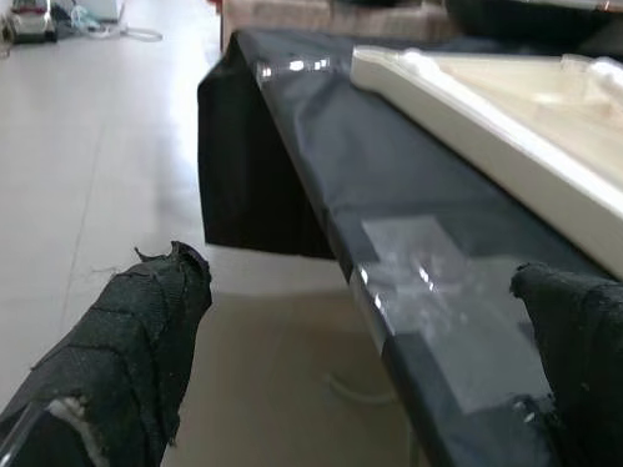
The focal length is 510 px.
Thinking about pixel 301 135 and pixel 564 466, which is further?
pixel 301 135

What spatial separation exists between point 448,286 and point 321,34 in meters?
0.612

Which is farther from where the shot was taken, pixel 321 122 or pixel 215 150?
pixel 215 150

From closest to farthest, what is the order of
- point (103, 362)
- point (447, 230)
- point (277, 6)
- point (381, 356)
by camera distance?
point (103, 362), point (381, 356), point (447, 230), point (277, 6)

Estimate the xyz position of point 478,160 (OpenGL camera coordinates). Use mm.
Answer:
(142, 62, -419)

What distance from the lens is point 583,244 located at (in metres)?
0.328

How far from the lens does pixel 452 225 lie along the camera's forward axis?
13.20 inches

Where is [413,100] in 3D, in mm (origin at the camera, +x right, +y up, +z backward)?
(105, 136, -505)

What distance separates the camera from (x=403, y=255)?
30.1 cm

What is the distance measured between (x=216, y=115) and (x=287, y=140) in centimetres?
42.9

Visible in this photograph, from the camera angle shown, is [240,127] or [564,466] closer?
[564,466]

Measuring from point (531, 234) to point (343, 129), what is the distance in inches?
7.86

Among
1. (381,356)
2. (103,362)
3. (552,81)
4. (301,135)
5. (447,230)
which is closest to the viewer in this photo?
(103,362)

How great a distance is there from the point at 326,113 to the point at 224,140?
0.399 meters

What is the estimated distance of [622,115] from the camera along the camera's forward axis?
52.3cm

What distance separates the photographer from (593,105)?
1.772 ft

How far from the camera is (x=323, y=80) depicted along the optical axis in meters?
0.576

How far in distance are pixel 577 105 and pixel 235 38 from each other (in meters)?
0.496

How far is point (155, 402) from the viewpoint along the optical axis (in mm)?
77

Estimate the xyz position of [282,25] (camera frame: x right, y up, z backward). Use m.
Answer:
(-0.061, 0.439, -1.045)

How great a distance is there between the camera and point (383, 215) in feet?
1.112

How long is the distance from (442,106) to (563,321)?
1.334 ft

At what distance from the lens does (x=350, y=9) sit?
105.0 cm
